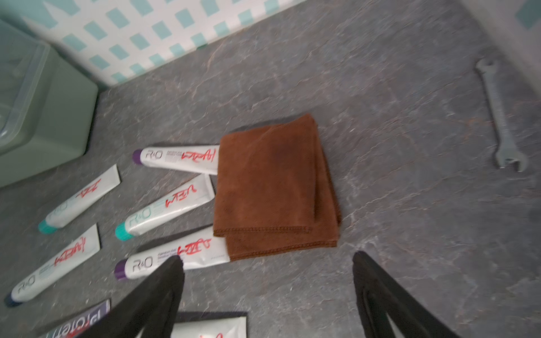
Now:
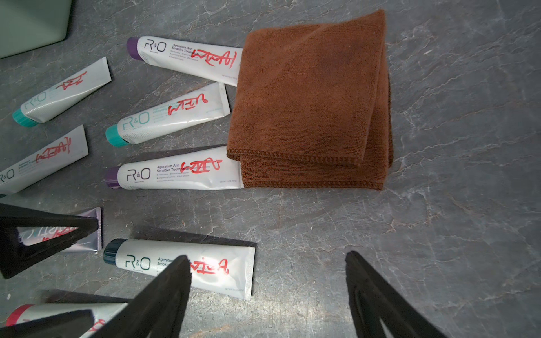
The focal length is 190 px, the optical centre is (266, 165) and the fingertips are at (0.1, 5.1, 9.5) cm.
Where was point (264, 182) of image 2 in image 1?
[245, 254]
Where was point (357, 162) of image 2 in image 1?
[310, 229]
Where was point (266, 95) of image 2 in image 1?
[239, 182]
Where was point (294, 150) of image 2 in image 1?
[264, 224]
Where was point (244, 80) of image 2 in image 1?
[222, 172]
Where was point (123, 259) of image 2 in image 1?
out of view
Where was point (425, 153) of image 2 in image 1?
[367, 208]
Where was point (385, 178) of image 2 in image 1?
[339, 235]
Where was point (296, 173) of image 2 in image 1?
[270, 242]
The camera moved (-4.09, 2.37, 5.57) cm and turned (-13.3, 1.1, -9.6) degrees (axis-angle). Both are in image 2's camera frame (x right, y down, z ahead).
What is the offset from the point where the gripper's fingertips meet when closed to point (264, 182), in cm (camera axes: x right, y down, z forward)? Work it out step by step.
In image 1: (245, 254)
Lens distortion: small
With the camera's turn undone = (245, 254) rotated by (13.3, -1.1, 9.6) degrees = (233, 200)
Shift in x = 233 − 264 = -31 px
Pixels from centre = 233 − 266 = -33 px
Depth = (focal length × move right − pixels from centre × move ahead) ÷ shift = (190 × (-4.09) − (-33) × 5.57) ÷ (-31) = (-777.1 − (-183.81)) ÷ (-31) = -593.29 ÷ (-31) = 19.1 cm
Right of the camera = (x − centre x) × depth ÷ focal length = (264 − 266) × 19.1 ÷ 190 = -0.2 cm
Down from the camera = (y − centre y) × depth ÷ focal length = (182 − 165) × 19.1 ÷ 190 = 1.7 cm
From the fingertips = (right, down, depth) − fingertips = (-0.2, 1.7, 19.1) − (0.1, 5.1, 9.5) = (-0.3, -3.4, 9.6) cm
If I closed now, would that point be between the fingertips? no
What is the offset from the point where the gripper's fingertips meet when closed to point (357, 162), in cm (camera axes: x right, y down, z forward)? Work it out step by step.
In image 1: (310, 229)
Lens distortion: small
With the camera's turn undone = (310, 229) rotated by (13.3, -1.1, 9.6) degrees = (297, 188)
Shift in x = 297 − 357 = -60 px
Pixels from centre = 297 − 266 = 31 px
Depth = (focal length × move right − pixels from centre × move ahead) ÷ shift = (190 × (-4.09) − 31 × 5.57) ÷ (-60) = (-777.1 − 172.67) ÷ (-60) = -949.77 ÷ (-60) = 15.8 cm
Right of the camera = (x − centre x) × depth ÷ focal length = (357 − 266) × 15.8 ÷ 190 = 7.6 cm
Down from the camera = (y − centre y) × depth ÷ focal length = (162 − 165) × 15.8 ÷ 190 = -0.2 cm
From the fingertips = (right, down, depth) − fingertips = (7.6, -0.2, 15.8) − (0.1, 5.1, 9.5) = (7.5, -5.3, 6.3) cm
If I closed now, would that point be between the fingertips? no
